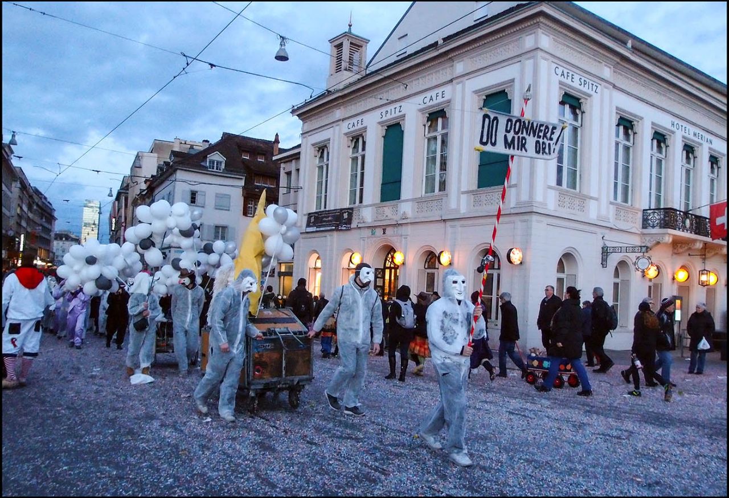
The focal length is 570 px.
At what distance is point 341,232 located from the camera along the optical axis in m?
23.9

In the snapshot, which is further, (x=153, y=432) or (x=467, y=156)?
(x=467, y=156)

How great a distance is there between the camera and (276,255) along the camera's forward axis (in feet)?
30.2

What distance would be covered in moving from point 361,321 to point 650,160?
1724 cm

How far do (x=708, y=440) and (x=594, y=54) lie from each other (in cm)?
1432

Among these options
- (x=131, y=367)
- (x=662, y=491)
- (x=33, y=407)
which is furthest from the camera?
(x=131, y=367)

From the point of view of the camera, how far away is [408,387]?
9703mm

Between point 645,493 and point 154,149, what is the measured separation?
5598 centimetres

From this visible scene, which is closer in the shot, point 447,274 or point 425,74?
point 447,274

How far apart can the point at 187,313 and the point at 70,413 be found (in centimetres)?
316

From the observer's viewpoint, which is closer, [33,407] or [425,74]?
[33,407]

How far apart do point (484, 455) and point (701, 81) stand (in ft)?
68.8

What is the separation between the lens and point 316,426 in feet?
21.9

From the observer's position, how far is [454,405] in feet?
18.2

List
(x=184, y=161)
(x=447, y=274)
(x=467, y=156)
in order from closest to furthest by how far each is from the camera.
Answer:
(x=447, y=274) < (x=467, y=156) < (x=184, y=161)

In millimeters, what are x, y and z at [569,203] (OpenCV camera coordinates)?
(6285, -1386, 17484)

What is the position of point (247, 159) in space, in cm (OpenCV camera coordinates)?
(-925, -704, 4512)

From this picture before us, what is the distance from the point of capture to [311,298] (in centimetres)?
1392

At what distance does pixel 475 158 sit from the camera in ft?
60.7

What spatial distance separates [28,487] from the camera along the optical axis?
443 centimetres

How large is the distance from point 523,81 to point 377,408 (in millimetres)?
12431

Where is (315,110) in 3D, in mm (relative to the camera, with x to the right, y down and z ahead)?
(-2219, -6320, 26031)

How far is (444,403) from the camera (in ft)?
18.6
